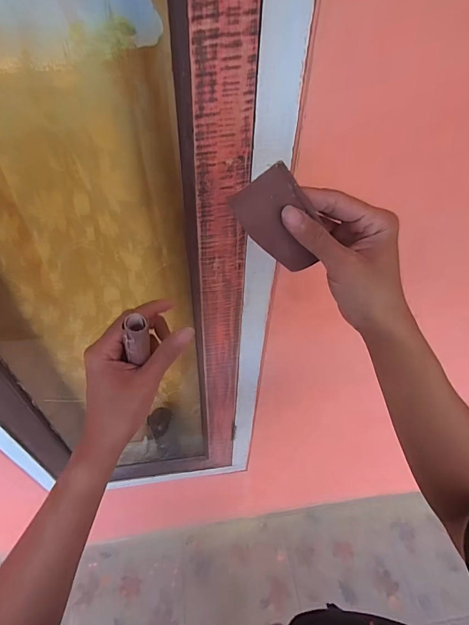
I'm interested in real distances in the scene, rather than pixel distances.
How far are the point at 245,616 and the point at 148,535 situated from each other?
42.7 centimetres

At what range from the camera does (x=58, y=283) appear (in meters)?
0.613

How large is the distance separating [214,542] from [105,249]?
4.188ft

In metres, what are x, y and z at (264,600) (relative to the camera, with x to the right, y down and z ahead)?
(0.099, 0.976, 1.241)

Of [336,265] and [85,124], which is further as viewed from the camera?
[85,124]

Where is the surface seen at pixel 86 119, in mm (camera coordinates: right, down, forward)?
(-168, -219, 398)

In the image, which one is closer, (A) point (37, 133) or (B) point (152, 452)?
(A) point (37, 133)

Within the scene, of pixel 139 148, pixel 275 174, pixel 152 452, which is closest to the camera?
pixel 275 174

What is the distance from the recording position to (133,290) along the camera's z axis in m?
0.613

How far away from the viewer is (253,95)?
0.324 metres

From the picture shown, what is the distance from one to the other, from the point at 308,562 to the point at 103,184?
1473 millimetres

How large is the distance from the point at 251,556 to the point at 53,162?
1.467 m

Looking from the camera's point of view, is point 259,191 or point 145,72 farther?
point 145,72

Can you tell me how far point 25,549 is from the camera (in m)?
0.310

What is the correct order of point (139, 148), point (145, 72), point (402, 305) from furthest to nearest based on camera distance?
point (139, 148) > point (145, 72) > point (402, 305)

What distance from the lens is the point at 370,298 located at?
0.291 meters

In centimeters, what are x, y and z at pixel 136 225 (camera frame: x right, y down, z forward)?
(-13.9, -12.4, 50.5)

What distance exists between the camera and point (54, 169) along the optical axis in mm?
484

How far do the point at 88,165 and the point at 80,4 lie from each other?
16.2 cm

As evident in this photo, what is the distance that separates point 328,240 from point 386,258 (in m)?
0.050

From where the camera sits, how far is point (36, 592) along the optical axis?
30.5cm

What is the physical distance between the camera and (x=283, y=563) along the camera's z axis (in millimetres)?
1357

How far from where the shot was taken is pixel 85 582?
49.33 inches
